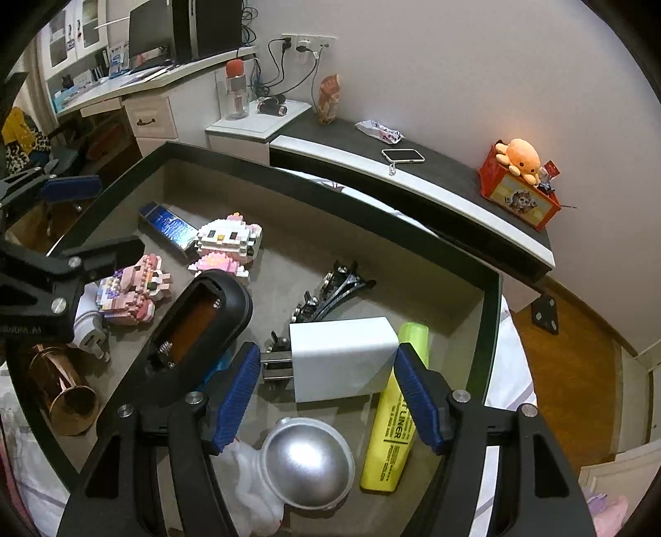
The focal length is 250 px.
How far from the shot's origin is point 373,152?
32.63 inches

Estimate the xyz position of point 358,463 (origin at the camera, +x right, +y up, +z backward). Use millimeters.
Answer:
(19, -102, -118)

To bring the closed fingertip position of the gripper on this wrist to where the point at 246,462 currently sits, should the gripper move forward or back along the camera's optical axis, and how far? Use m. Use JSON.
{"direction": "back", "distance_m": 0.054}

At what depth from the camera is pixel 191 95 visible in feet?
2.101

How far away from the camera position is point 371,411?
0.443ft

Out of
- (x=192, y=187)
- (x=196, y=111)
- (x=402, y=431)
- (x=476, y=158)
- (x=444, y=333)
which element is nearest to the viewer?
(x=402, y=431)

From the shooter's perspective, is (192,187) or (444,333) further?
(192,187)

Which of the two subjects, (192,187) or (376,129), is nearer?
(192,187)

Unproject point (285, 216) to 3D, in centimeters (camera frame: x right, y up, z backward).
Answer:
(-2.8, 4.7, -17.3)

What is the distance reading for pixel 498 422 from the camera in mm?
61

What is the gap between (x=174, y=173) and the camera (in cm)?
18.8

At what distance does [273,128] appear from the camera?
808 mm

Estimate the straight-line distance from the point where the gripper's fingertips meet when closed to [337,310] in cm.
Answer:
4.2

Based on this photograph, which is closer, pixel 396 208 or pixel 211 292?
pixel 211 292

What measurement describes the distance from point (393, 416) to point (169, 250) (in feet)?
0.648

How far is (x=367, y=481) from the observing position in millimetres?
105

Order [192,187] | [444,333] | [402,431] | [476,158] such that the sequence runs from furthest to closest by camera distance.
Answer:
[476,158] → [192,187] → [444,333] → [402,431]

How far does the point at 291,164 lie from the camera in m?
0.854

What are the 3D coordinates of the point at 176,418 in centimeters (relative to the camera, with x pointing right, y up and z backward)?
(-4.6, -4.2, -6.1)

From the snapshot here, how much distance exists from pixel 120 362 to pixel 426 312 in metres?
0.218

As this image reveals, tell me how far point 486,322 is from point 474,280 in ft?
0.095

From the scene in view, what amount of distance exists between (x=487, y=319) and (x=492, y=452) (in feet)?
0.338

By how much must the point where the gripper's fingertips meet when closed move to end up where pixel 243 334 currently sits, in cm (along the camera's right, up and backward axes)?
(-5.2, 0.4, -2.2)

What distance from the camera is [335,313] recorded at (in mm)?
165

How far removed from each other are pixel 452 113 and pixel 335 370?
107.9cm

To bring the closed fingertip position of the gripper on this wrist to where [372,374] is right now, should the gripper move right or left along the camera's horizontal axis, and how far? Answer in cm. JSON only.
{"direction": "right", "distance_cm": 2.2}

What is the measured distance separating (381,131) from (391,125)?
0.093 meters
